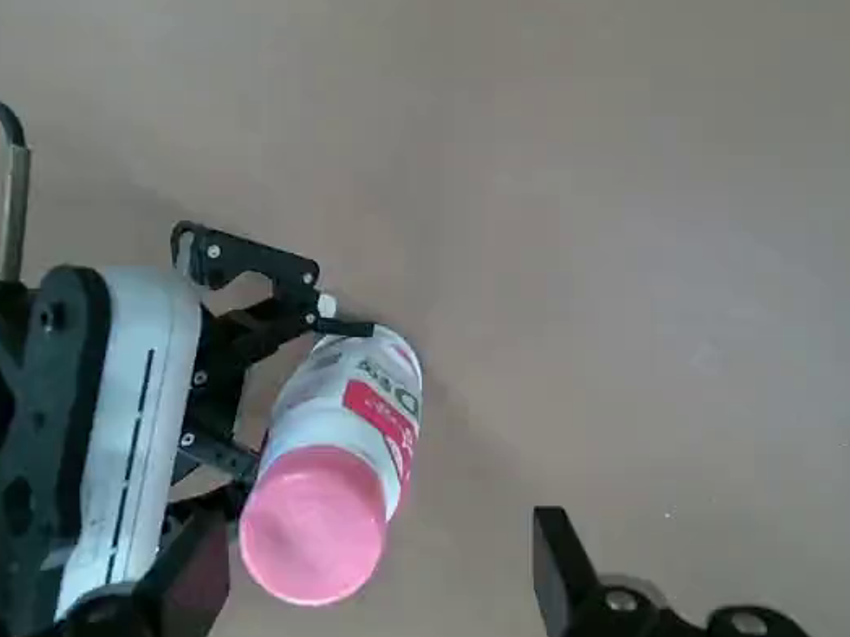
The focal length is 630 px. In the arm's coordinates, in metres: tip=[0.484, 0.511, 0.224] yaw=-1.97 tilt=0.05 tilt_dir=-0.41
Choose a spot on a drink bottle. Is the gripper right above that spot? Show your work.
Drink bottle: at (360, 410)
Spot straight below the gripper: (388, 490)
Offset right in the image ≈ -0.011 m
Offset up in the image ≈ 0.015 m
Image right, in the arm's axes = (cos(yaw), sin(yaw)) = (cos(-1.97), sin(-1.97)) = (-0.389, -0.921)
Image up, in the arm's axes = (-sin(yaw), cos(yaw)) = (0.921, -0.389)
Move = offset right × image right + offset up × image up = -0.011 × (-0.389, -0.921) + 0.015 × (0.921, -0.389) = (0.018, 0.004) m
Target = tip + move = (0.484, 0.511) + (0.018, 0.004) = (0.502, 0.515) m
Length of the move = √(0.018² + 0.004²) = 0.018 m
Lined up (within 0.02 m)? 0.018 < 0.02, so yes
